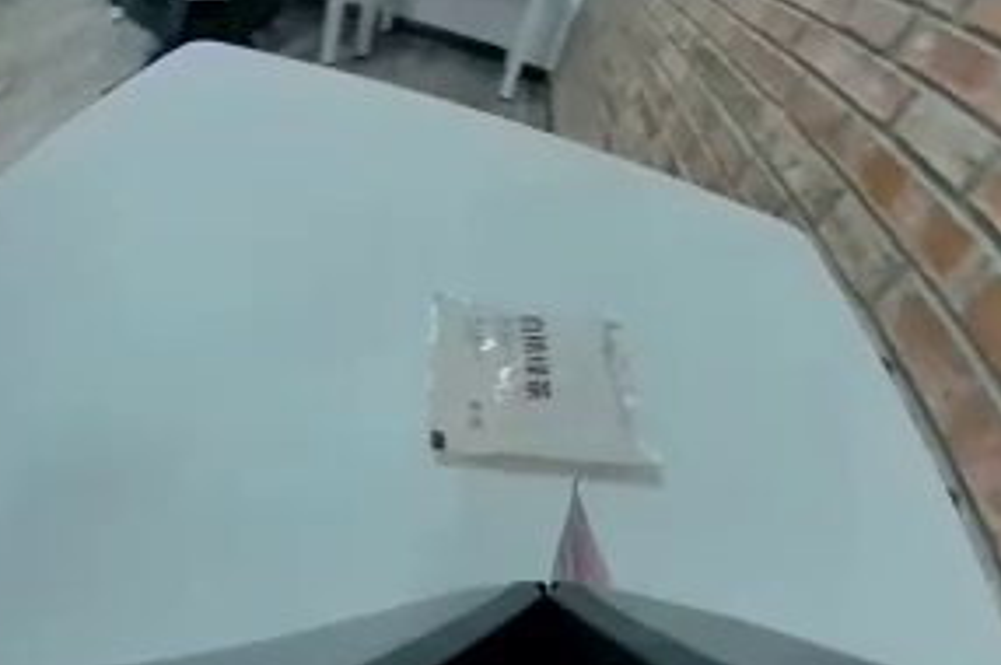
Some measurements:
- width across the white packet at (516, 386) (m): 0.091
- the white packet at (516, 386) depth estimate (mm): 222
